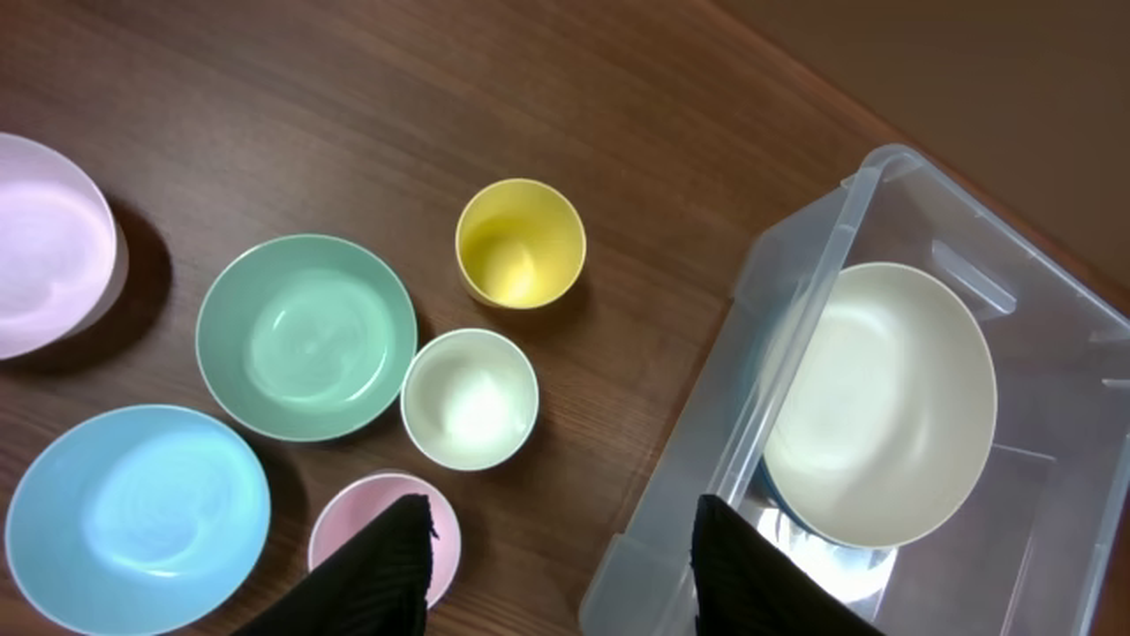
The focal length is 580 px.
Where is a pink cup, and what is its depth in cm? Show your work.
Position in the image: (64, 258)
Edges: (63, 158), (63, 336)
Apparent size = 336 - 158 = 178 px
Real size ≈ 10.3 cm
Distance = focal length * real size / apparent size = 580 * 10.3 / 178 = 33.6 cm
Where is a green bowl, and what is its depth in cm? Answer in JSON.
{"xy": [308, 317], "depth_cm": 37.3}
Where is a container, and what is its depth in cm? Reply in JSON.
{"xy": [1001, 575], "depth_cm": 41.3}
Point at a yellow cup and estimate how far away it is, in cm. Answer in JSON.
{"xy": [519, 232], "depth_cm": 40.1}
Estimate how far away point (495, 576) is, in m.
0.390
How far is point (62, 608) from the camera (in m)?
0.293
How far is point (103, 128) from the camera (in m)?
0.352
